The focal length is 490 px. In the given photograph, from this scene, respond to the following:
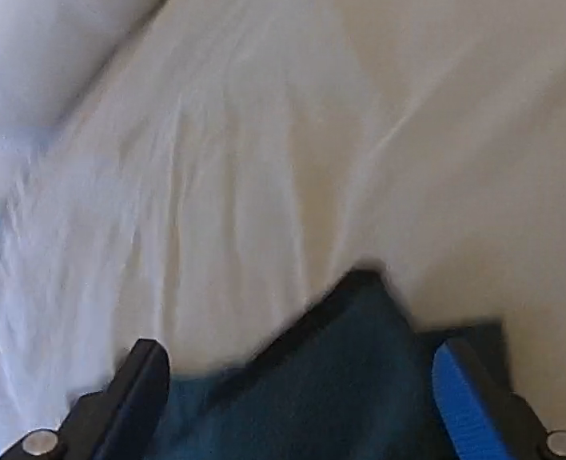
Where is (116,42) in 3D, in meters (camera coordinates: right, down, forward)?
(-0.356, -0.393, 0.946)

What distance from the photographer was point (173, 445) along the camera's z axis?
235mm

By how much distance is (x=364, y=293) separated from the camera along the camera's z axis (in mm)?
188

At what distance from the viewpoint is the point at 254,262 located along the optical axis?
27.8 cm

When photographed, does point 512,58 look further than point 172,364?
No

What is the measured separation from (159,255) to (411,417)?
269 mm

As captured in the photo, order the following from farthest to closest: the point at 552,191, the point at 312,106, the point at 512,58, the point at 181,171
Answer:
the point at 181,171 → the point at 312,106 → the point at 512,58 → the point at 552,191

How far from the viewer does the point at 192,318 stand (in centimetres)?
29.9

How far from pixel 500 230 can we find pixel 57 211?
2.305 ft

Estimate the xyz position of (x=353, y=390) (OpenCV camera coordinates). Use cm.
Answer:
(2.5, 5.8, 17.1)

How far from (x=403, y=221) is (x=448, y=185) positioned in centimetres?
2.5

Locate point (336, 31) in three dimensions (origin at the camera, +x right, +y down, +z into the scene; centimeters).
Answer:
(3.6, -13.8, 32.1)

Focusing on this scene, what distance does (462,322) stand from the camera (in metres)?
0.163

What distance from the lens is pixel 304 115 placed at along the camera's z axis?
306 mm

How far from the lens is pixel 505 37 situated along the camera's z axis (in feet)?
0.656

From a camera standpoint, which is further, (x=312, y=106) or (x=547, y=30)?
(x=312, y=106)

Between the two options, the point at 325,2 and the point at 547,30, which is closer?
the point at 547,30

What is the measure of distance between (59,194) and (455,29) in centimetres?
70.4

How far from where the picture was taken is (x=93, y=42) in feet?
3.043

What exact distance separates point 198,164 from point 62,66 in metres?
0.755

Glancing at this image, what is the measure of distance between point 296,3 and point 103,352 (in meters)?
0.337

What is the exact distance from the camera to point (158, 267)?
366mm

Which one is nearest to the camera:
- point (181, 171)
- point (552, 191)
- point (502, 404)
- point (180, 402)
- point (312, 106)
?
point (502, 404)
